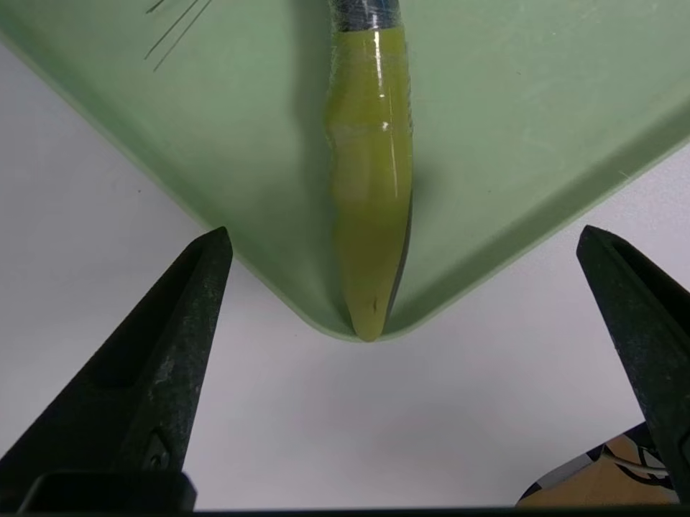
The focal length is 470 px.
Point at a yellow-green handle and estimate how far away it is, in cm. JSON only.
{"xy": [369, 128], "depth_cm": 14.0}
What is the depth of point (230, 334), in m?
0.21
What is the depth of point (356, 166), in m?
0.15
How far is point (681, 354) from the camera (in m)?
0.08
